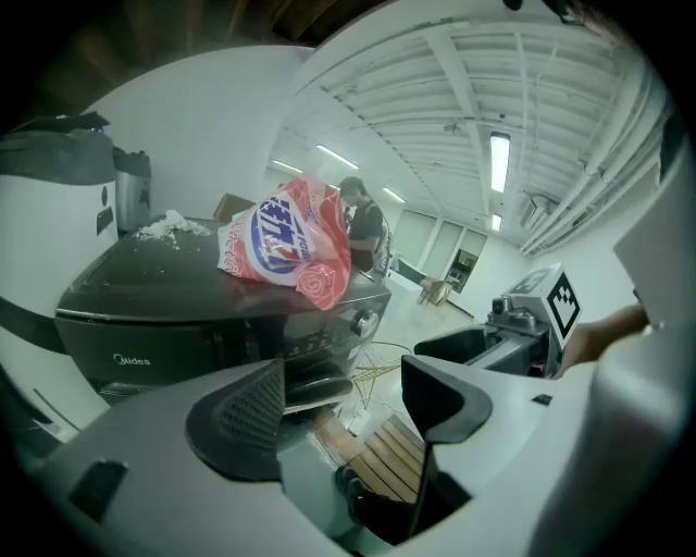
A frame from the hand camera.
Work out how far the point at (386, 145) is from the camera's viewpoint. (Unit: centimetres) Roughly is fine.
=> About 233 centimetres.
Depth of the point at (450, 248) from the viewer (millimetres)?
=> About 4427 millimetres.
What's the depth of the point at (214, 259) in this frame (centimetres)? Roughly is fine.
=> About 24 centimetres.
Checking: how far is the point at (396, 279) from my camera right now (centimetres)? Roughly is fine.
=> About 303 centimetres.
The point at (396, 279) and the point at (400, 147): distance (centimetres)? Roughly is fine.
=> About 237 centimetres.
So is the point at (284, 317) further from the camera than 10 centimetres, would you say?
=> Yes.
